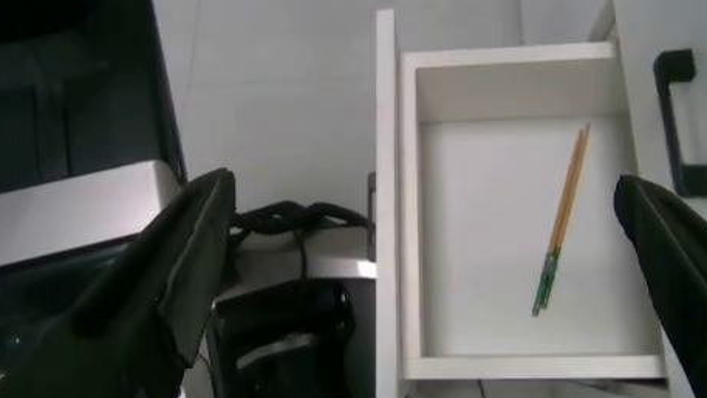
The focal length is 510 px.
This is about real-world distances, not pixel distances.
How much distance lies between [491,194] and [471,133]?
0.081m

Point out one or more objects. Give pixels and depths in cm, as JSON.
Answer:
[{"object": "open white drawer", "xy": [486, 264], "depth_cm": 59.2}]

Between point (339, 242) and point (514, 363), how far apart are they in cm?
41.7

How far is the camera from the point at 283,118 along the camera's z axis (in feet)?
3.833

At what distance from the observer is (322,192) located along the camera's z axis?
3.605ft

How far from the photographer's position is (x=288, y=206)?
85.0 centimetres

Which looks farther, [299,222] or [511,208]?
[299,222]

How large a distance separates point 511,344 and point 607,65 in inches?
12.39

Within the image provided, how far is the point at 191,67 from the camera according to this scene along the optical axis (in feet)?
4.165

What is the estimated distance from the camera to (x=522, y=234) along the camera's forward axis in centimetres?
59.2

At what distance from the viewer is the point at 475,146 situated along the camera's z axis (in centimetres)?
62.9

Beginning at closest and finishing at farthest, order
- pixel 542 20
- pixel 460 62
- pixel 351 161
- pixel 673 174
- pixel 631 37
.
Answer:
1. pixel 673 174
2. pixel 631 37
3. pixel 460 62
4. pixel 542 20
5. pixel 351 161

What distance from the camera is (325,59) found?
3.878ft

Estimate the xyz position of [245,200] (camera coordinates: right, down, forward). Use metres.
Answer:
(-0.238, 0.002, 1.141)

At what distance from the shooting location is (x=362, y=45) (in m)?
1.168

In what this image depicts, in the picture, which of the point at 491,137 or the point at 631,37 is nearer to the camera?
the point at 631,37

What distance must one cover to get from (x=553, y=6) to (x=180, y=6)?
3.225ft

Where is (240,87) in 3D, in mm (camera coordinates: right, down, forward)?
(-265, -264, 1219)
